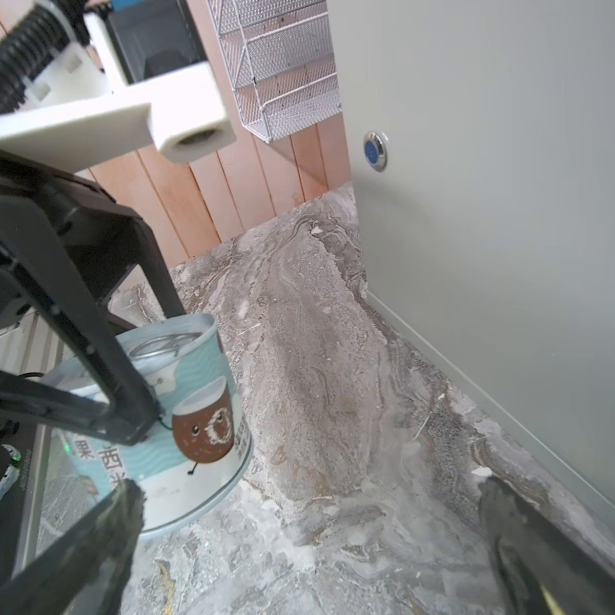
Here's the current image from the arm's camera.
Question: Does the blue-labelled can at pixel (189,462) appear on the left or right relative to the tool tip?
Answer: The blue-labelled can at pixel (189,462)? left.

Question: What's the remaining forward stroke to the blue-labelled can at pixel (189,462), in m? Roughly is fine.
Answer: 0.03 m in the pointing direction.

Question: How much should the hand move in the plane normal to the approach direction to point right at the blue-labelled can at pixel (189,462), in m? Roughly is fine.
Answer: Go 0.04 m to the left and 0.03 m down.

